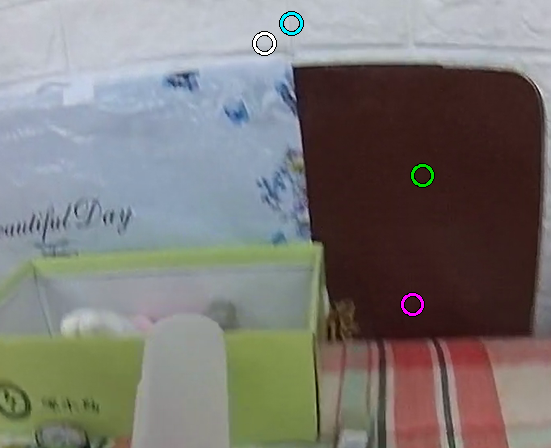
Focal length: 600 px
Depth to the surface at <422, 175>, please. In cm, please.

49.7 cm from the camera.

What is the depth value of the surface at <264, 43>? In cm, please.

Around 50.1 cm.

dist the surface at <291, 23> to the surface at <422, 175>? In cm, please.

16.6 cm

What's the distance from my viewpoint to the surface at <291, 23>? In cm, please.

49.5 cm, roughly.

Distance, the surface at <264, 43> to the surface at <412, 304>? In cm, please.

About 26.0 cm, straight-line.

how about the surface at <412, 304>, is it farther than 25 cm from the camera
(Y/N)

Y

